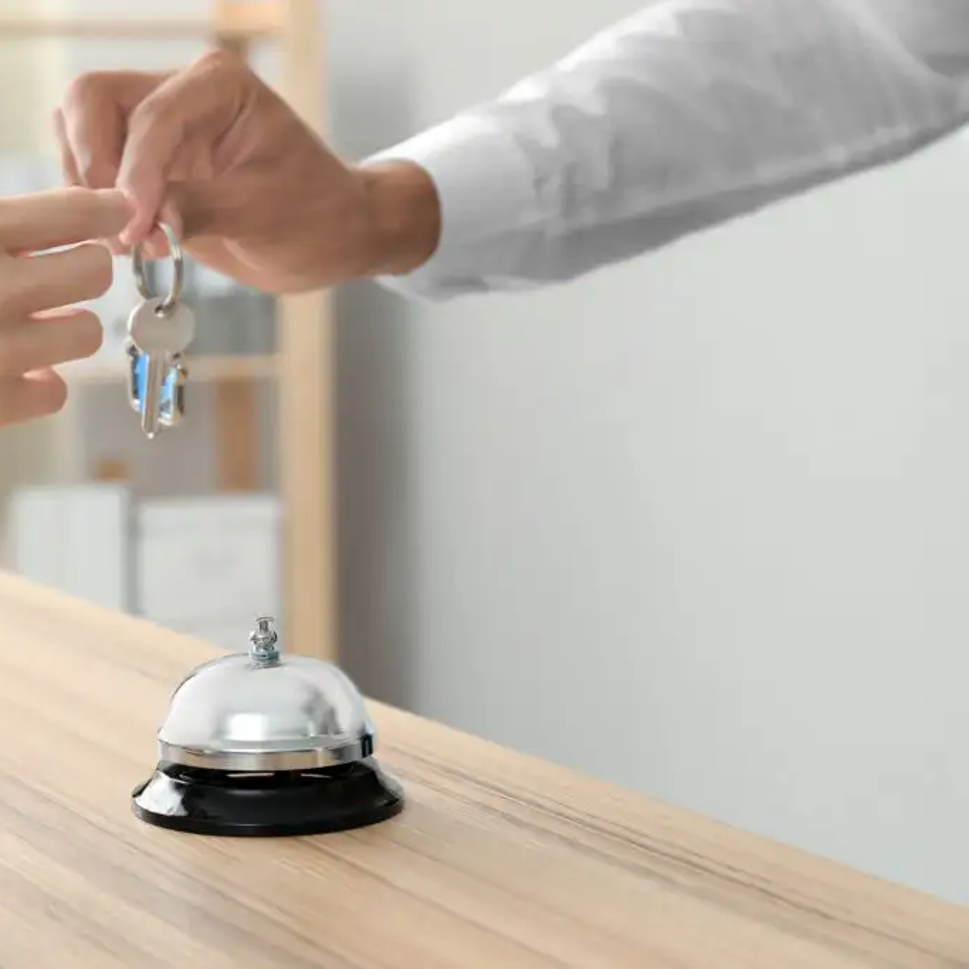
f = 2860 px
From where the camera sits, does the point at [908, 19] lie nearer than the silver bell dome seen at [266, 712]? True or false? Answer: false
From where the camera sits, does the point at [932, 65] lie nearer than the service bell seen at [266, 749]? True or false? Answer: false
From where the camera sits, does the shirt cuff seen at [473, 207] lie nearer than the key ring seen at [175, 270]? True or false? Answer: false
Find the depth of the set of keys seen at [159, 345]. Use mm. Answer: 944 mm.
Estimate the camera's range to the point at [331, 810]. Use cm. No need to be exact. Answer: I'd estimate 85 cm.
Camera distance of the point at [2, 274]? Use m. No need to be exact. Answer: It's about 0.85 m away.
